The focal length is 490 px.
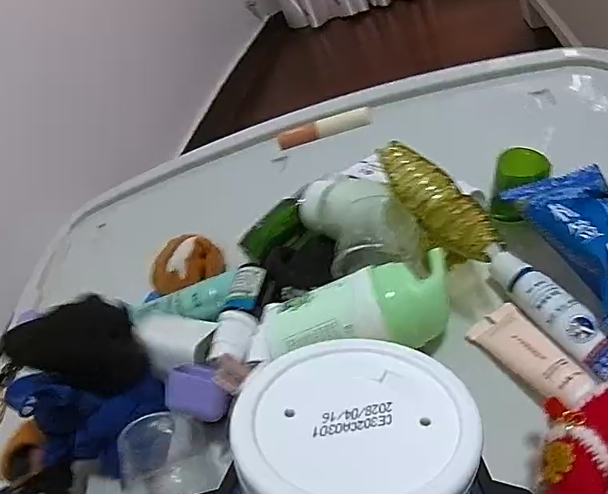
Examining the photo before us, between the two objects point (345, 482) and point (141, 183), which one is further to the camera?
point (141, 183)

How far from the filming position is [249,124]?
146.1cm

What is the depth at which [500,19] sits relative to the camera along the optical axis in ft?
4.403

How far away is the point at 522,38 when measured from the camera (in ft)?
3.966

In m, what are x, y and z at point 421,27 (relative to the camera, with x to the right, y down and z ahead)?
(0.367, -0.753, 1.504)

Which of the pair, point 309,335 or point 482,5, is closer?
point 309,335

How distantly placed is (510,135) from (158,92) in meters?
1.083

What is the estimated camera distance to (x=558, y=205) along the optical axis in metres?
0.218

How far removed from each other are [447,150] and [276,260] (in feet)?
0.496

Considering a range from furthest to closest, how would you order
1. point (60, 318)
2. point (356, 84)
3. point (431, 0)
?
point (431, 0), point (356, 84), point (60, 318)

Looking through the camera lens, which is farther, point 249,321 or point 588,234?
point 249,321

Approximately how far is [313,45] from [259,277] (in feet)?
5.462

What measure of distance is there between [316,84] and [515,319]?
1373 mm

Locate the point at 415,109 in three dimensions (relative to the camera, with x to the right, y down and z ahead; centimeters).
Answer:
(9.1, -11.8, 39.6)

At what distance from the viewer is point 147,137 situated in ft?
3.773

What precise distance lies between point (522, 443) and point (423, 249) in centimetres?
10.8

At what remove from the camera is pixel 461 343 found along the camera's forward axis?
9.05 inches

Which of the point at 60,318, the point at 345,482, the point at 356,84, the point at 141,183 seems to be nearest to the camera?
the point at 345,482

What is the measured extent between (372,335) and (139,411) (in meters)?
0.126

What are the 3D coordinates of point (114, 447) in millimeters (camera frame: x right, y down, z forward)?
(-107, 105, 240)

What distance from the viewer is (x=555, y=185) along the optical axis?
0.239 m

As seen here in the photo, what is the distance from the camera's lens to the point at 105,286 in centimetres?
42.4

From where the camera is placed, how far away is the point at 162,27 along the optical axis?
125.9cm
